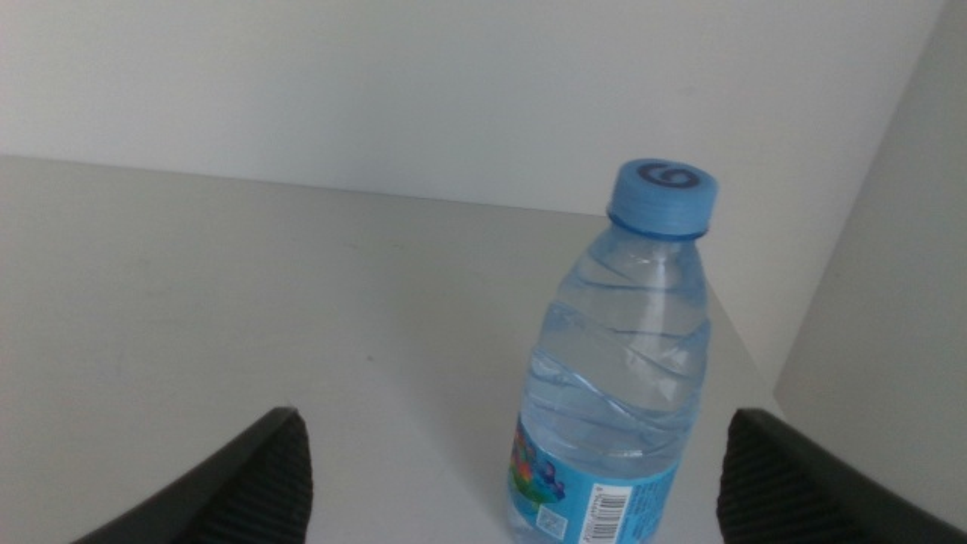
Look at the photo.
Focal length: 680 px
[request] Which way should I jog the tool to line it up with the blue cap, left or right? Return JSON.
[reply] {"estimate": "right"}
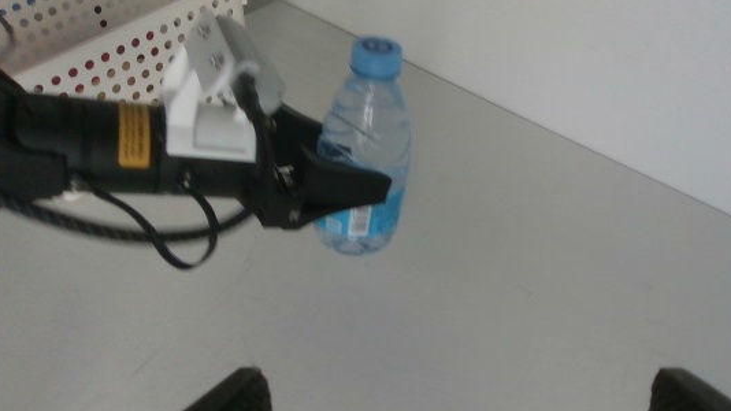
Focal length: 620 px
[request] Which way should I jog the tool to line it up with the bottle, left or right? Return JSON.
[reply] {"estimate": "left"}
